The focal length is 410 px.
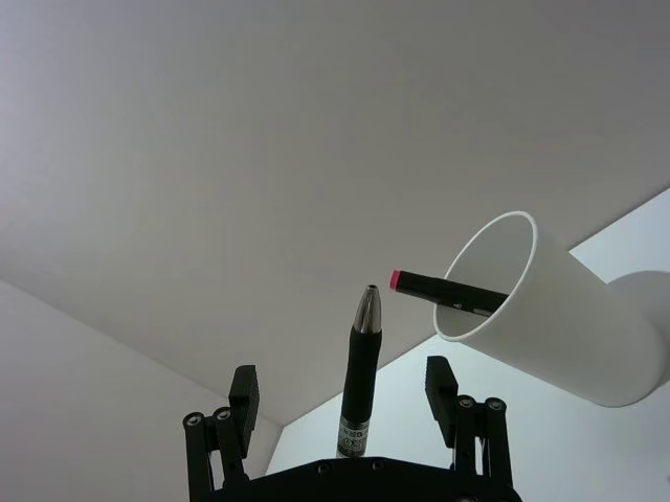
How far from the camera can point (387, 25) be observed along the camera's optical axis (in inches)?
11.18

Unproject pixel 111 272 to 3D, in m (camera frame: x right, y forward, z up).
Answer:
(-0.332, 0.617, -0.032)

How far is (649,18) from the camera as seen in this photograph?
9.42 inches

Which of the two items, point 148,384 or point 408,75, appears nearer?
point 408,75

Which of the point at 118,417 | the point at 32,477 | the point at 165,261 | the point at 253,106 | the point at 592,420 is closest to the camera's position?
the point at 592,420

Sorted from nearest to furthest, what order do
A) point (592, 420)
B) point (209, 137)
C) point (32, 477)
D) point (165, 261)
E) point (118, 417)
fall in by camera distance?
point (592, 420), point (209, 137), point (165, 261), point (32, 477), point (118, 417)

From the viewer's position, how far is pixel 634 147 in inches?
11.46

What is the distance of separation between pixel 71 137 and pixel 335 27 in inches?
12.90

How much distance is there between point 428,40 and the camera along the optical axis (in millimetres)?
283

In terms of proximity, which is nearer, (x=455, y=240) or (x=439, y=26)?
(x=439, y=26)

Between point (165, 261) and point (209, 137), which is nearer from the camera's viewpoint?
point (209, 137)

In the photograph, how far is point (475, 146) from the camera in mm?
328

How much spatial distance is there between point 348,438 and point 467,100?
25.5 centimetres

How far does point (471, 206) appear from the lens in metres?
0.369

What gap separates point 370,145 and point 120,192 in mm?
314

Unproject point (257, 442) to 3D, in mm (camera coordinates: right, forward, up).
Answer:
(-144, 794, -371)

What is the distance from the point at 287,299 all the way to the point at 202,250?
0.415 ft

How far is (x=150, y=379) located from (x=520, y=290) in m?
0.715

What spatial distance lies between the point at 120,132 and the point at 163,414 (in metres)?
0.518

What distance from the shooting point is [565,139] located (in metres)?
0.303

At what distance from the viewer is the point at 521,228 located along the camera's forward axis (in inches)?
9.92

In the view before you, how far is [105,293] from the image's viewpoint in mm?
674

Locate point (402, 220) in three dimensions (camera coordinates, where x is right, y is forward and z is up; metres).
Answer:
(0.069, 0.403, 0.030)
